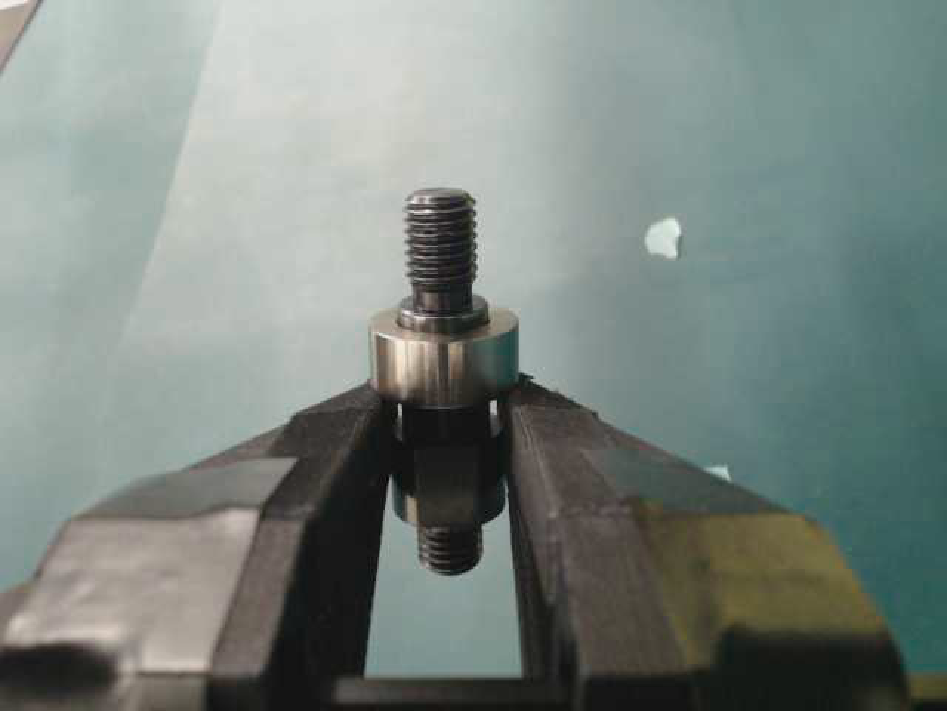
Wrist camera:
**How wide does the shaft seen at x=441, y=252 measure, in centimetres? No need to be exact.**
Something like 1 cm.

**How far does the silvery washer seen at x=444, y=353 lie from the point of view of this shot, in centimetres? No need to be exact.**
It's about 14 cm away.

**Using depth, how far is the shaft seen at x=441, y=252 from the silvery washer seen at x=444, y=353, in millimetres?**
Around 15 mm, point to point.

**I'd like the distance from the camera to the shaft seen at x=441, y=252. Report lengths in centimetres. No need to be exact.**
The depth is 15 cm.

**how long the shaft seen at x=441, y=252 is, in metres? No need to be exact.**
Approximately 0.02 m.

